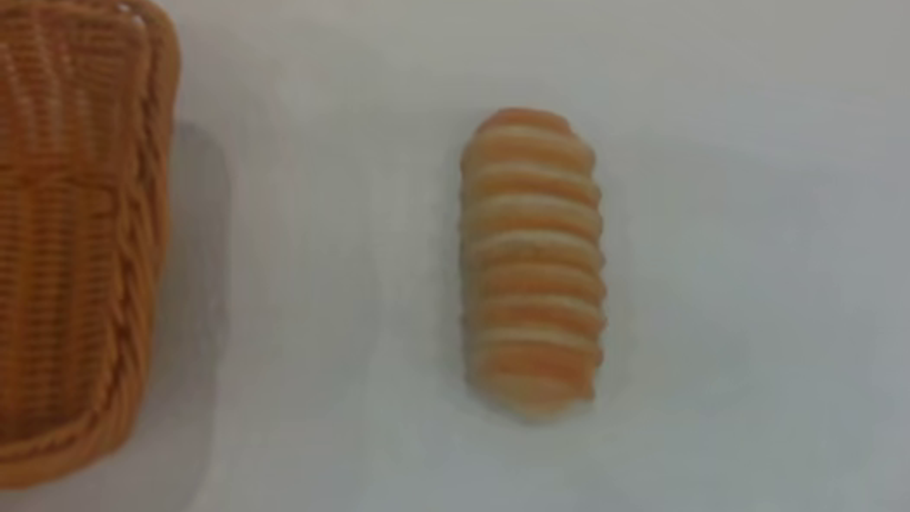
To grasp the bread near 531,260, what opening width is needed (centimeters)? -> I'd say 6.2 cm.
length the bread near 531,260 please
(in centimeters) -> It comes to about 14.4 cm.
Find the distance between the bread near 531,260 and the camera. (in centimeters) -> Roughly 44.4 cm from the viewpoint.
